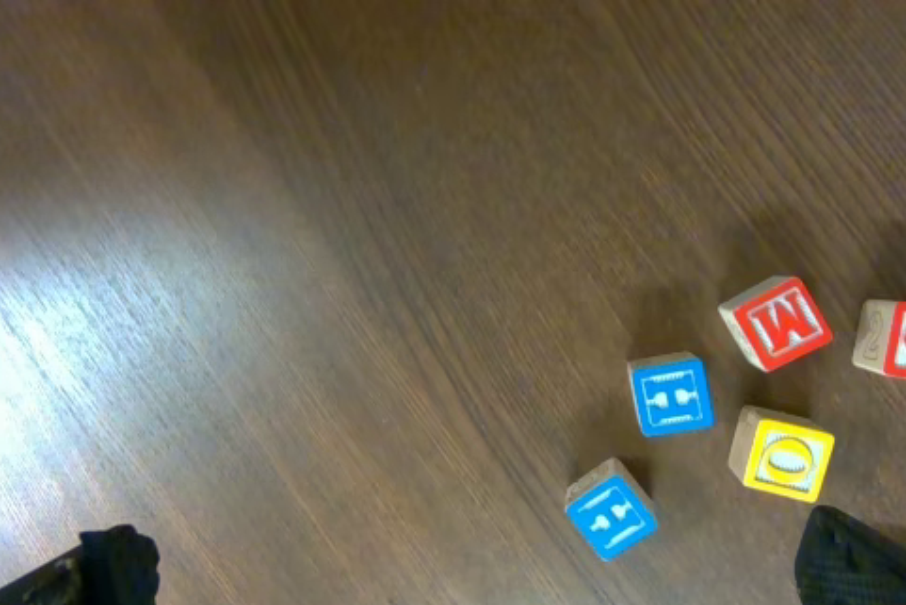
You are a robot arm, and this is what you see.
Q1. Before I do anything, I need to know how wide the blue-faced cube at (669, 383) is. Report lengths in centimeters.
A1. Approx. 3.1 centimeters

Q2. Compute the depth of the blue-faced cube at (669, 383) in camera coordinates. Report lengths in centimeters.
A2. Approx. 26.2 centimeters

